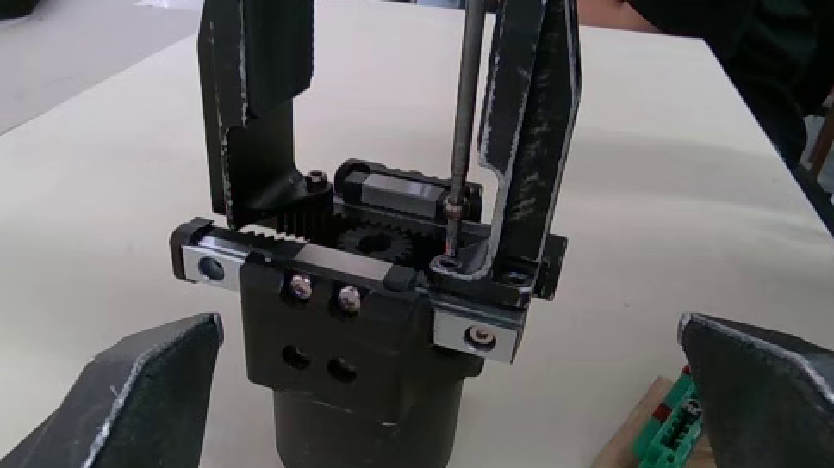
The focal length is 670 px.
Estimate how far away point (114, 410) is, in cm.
6.7
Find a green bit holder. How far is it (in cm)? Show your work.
Pixel: (665, 443)
Endpoints: (648, 421), (691, 449)
Size in the image = sqrt((691 - 648)**2 + (449 - 421)**2) = 51 px
Real size ~ 1.3 cm
Distance from the camera = focal length * real size / size in the image = 670 * 1.3 / 51 = 17.1 cm
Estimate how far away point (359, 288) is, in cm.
12.5
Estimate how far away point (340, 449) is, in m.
0.153
